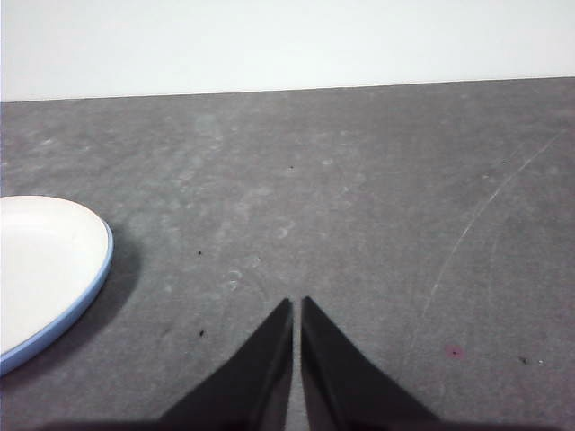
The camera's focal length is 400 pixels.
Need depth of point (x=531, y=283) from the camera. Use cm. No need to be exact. 28 centimetres
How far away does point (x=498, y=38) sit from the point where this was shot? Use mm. 626 millimetres
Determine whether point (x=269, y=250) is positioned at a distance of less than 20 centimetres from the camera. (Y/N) N
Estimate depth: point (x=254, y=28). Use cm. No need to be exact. 65 centimetres
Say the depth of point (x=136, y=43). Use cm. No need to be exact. 69 centimetres
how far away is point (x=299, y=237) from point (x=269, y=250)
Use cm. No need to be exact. 3 centimetres
